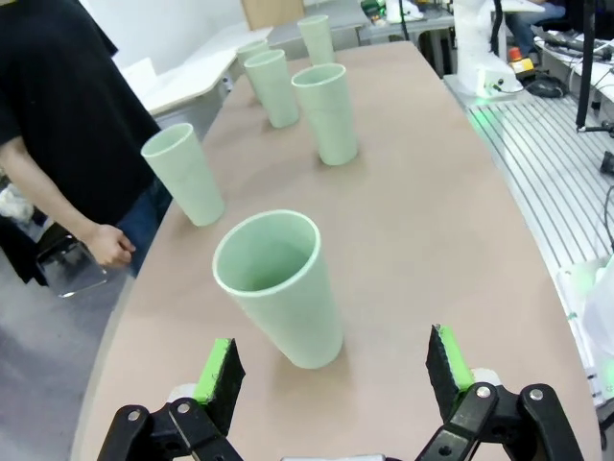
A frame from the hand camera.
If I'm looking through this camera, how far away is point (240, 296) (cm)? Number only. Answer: 24
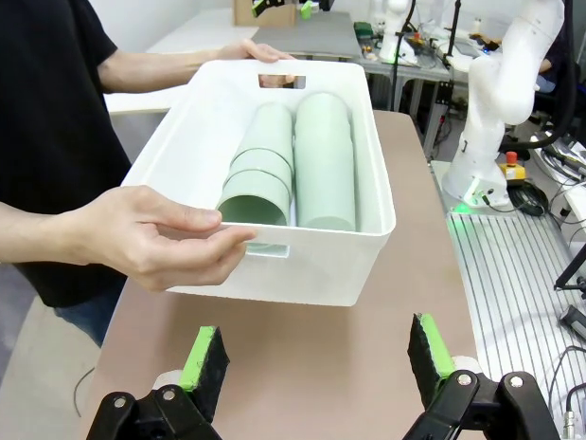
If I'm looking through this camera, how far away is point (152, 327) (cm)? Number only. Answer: 50
